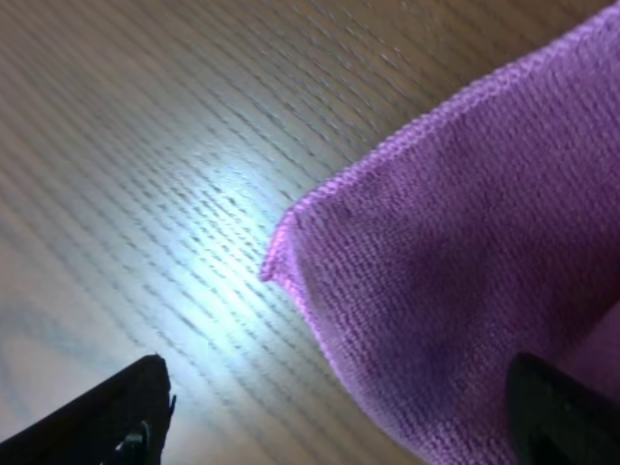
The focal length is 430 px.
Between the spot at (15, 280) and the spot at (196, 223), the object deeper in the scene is the spot at (15, 280).
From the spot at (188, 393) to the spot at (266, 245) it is 0.06m.
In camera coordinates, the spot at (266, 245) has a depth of 0.13m.
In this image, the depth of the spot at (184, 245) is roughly 0.14m.
